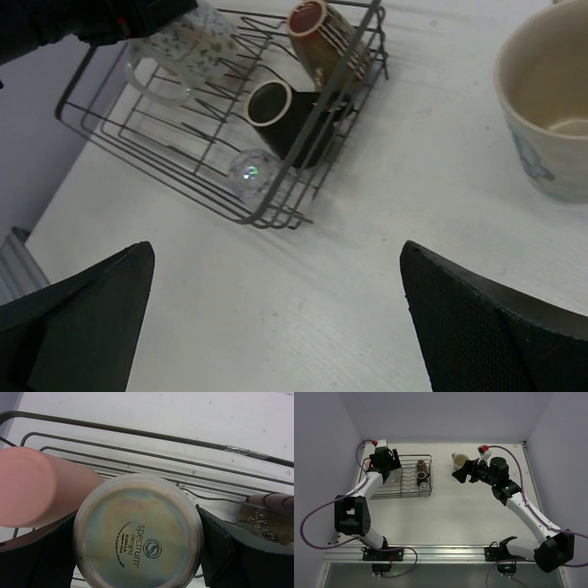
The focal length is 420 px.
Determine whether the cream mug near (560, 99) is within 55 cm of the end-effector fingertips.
Yes

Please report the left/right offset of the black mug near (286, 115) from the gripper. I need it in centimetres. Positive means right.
0.8

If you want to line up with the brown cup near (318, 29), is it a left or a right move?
right

